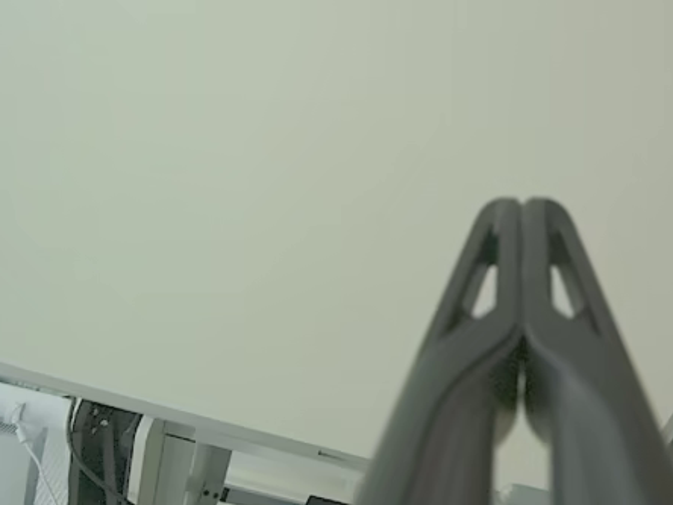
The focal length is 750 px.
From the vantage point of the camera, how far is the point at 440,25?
71.5cm

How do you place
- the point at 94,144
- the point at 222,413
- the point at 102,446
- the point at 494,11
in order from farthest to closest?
the point at 102,446 > the point at 222,413 > the point at 94,144 > the point at 494,11

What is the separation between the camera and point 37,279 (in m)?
1.00

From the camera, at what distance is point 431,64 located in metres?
0.74

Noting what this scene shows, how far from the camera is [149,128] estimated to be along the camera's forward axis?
2.789 ft

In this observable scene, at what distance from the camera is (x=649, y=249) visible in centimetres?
81.3

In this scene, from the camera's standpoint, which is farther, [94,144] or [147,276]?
[147,276]

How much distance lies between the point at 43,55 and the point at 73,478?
809mm

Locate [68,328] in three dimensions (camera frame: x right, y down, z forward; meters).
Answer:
(-0.324, 0.091, 1.044)

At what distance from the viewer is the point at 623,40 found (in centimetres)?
68.2

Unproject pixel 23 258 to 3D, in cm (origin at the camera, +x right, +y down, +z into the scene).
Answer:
(-35.8, 0.3, 98.8)

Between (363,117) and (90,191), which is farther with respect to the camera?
(90,191)

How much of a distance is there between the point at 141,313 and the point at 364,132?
387 mm

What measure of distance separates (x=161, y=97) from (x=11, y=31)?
0.500 ft

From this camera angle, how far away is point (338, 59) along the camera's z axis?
759 millimetres

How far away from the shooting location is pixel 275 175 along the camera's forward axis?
33.62 inches

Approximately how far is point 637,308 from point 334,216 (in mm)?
378

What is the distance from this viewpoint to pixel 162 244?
0.94m

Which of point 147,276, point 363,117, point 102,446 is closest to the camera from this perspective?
point 363,117

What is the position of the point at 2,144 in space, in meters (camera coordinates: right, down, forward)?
(-0.352, -0.119, 0.898)

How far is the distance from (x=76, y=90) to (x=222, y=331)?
0.34 metres

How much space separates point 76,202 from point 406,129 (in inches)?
15.25

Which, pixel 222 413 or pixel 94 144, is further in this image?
pixel 222 413
